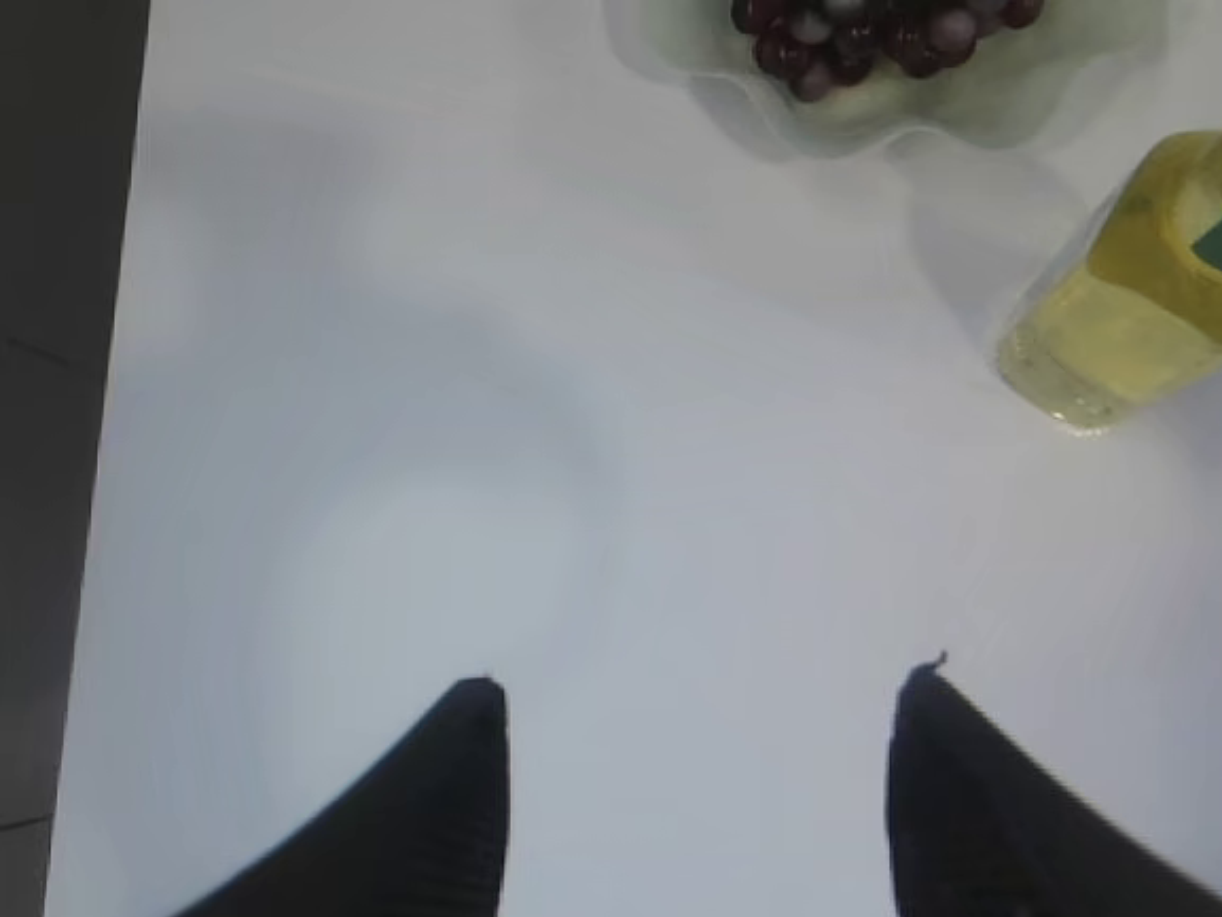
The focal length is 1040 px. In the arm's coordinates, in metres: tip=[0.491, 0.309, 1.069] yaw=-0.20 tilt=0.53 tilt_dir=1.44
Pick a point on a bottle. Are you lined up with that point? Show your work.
Bottle: pixel (1197, 259)
Where the gripper would land: (712, 676)
Gap right in the picture ≈ 0.132 m
Gap up in the picture ≈ 0.118 m
Picture right, in the arm's axes = (cos(yaw), sin(yaw)) = (cos(-0.20), sin(-0.20)) = (0.980, -0.199)
Picture up, in the arm's axes = (-sin(yaw), cos(yaw)) = (0.199, 0.980)
Move = gap right × picture right + gap up × picture up = 0.132 × (0.980, -0.199) + 0.118 × (0.199, 0.980) = (0.153, 0.089) m
New position = tip + move = (0.491, 0.309) + (0.153, 0.089) = (0.644, 0.398) m
Length of the move = √(0.153² + 0.089²) = 0.177 m
Lined up (within 0.02 m)? 0.177 ≥ 0.02, so no
